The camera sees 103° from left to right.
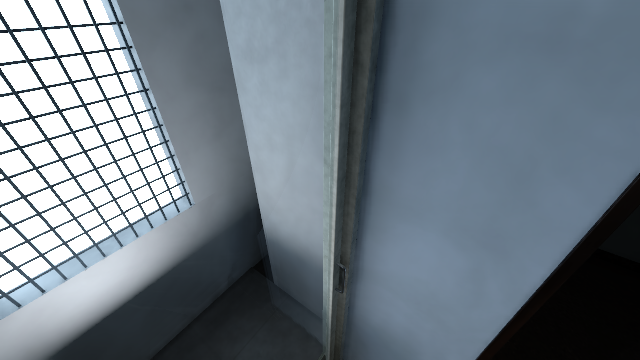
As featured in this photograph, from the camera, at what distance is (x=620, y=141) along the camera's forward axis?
0.44 meters

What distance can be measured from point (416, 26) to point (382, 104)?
0.18 metres

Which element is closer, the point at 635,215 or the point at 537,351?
the point at 537,351

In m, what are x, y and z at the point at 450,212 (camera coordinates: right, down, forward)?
(0.352, 0.088, 0.695)

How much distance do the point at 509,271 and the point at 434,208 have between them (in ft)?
0.80

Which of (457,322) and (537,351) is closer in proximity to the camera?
(457,322)

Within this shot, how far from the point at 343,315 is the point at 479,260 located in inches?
31.10

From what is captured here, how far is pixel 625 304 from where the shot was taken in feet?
6.67

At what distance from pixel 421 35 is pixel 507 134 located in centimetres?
27.1

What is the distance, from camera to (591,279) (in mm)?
2212

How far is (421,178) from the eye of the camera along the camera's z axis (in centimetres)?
69.8

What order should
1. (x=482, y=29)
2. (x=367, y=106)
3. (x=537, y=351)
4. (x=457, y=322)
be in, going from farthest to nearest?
(x=537, y=351)
(x=457, y=322)
(x=367, y=106)
(x=482, y=29)

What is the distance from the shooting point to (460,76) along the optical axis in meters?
0.53

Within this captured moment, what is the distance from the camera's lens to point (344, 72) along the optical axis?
0.59 m

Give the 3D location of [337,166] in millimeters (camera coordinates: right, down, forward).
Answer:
(50, -39, 734)

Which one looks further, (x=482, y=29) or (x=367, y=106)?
(x=367, y=106)

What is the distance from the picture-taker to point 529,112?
1.615 feet

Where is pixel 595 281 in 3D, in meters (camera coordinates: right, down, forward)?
(2.350, 0.866, 2.197)

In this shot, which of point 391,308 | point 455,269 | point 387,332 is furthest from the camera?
point 387,332

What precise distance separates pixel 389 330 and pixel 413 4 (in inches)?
48.28

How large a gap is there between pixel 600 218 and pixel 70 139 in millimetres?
2018

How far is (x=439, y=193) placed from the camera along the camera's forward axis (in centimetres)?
68.7

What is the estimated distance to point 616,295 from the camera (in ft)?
6.87
